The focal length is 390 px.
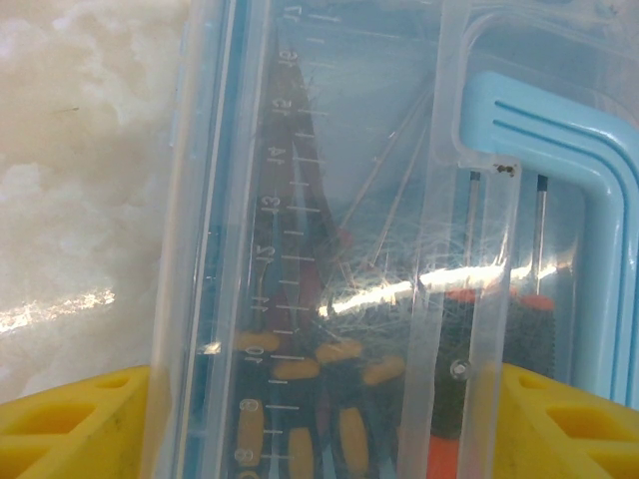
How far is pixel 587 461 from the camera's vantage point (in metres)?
0.055

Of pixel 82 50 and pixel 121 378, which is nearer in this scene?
pixel 121 378

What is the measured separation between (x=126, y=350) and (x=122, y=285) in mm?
31

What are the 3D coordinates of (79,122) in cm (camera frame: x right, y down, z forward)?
(-10.6, -5.5, 17.7)

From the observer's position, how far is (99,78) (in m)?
0.179

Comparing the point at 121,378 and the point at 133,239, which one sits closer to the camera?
the point at 121,378

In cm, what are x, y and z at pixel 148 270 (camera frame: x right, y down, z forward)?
(-7.9, 1.3, 18.8)

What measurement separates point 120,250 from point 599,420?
184 mm

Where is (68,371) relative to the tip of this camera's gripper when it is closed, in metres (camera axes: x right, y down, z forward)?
(-0.112, 0.025, 0.083)

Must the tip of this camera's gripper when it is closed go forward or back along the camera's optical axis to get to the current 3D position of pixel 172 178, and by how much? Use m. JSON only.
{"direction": "forward", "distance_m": 0.093}

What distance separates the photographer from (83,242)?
0.585ft

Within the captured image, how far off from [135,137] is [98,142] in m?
0.016

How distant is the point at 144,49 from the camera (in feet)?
0.609

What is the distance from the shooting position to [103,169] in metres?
0.180

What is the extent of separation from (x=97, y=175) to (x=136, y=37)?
68 mm

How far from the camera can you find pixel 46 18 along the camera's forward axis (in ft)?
0.564

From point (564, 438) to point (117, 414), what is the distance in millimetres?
74

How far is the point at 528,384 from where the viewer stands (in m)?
0.079

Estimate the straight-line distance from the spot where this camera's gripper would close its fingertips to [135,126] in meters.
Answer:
0.153

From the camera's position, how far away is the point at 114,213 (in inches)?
7.18

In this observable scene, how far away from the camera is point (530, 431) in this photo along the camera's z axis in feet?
0.213

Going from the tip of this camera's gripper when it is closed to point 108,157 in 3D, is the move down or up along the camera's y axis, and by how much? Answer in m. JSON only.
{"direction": "up", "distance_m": 0.074}

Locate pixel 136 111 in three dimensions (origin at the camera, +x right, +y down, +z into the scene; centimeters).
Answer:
(-8.4, -6.2, 18.5)
